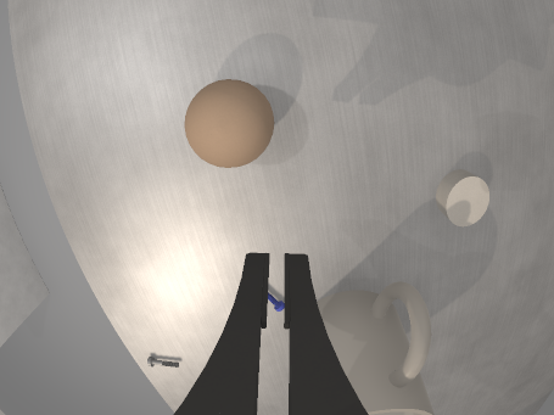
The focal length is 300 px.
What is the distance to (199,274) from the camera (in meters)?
0.200

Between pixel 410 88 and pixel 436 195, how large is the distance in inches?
2.62

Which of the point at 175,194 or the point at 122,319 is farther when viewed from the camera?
the point at 122,319

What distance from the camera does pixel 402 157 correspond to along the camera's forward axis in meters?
0.163

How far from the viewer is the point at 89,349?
1.292m

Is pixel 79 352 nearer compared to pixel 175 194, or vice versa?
pixel 175 194

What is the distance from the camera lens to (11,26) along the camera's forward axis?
0.134 meters

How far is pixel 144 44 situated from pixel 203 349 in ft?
0.752

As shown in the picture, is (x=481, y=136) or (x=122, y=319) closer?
(x=481, y=136)

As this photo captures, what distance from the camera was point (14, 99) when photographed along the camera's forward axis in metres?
0.810

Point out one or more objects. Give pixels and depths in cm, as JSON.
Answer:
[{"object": "mug", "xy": [381, 352], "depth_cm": 14.6}, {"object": "cap", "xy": [463, 197], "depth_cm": 15.4}, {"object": "bolt", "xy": [275, 303], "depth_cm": 19.9}, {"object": "ball", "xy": [229, 123], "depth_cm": 12.0}]

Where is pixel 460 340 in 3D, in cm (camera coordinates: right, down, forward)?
(16.3, 11.8, 21.8)

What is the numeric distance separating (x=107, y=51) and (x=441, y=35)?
19.4 centimetres

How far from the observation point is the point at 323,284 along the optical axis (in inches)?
7.80

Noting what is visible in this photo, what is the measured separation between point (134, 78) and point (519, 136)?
243mm

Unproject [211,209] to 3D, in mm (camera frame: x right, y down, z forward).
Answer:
(-40, 2, 181)

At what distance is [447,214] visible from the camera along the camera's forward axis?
0.521 ft

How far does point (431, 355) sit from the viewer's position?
225 mm
